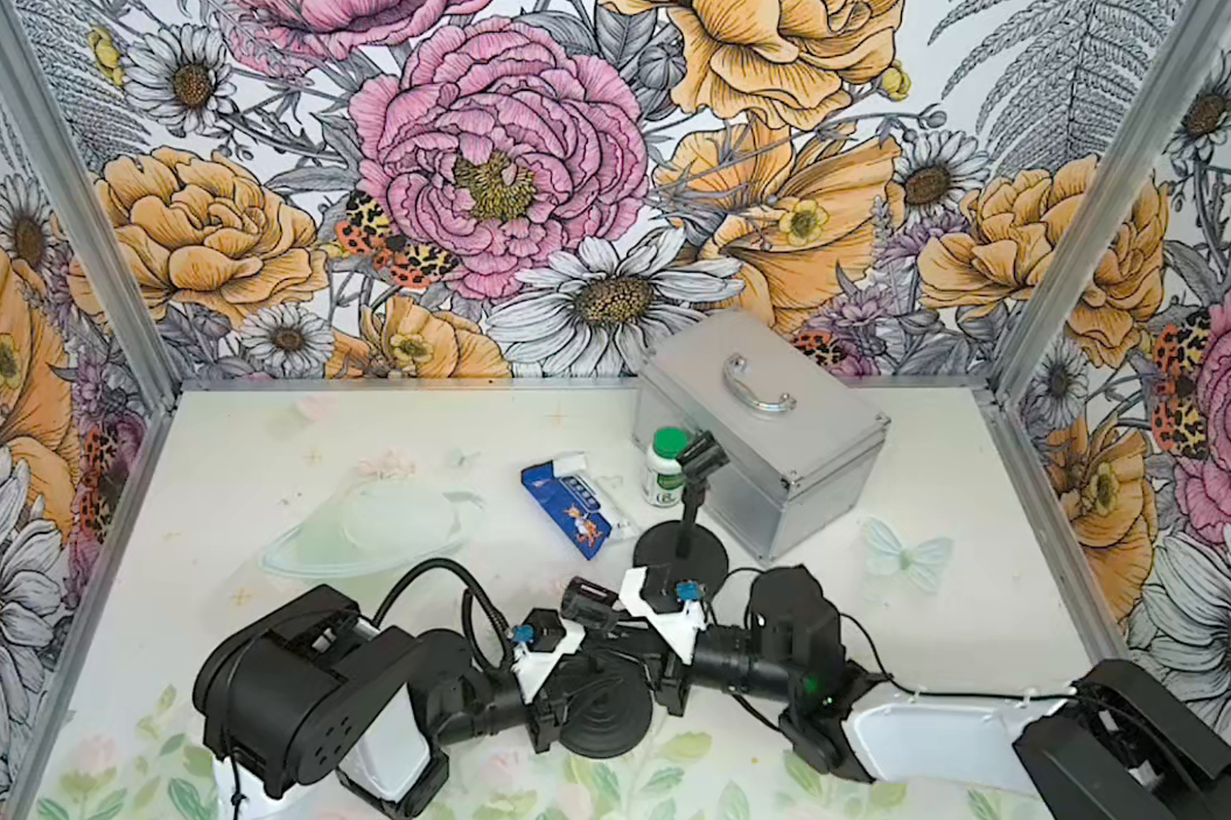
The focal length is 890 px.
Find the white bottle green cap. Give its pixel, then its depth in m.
(662, 483), 1.072 m
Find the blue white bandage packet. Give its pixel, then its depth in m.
(564, 485), 1.079 m
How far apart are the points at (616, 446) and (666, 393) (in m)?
0.15
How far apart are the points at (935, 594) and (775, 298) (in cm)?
42.5
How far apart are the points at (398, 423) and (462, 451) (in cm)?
11.7
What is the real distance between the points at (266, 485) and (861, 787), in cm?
77.8
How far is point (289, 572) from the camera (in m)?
1.05
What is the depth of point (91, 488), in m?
1.10
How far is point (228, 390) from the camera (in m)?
1.27
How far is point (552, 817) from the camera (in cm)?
86.3
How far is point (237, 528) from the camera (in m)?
1.09
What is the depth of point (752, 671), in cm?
74.9
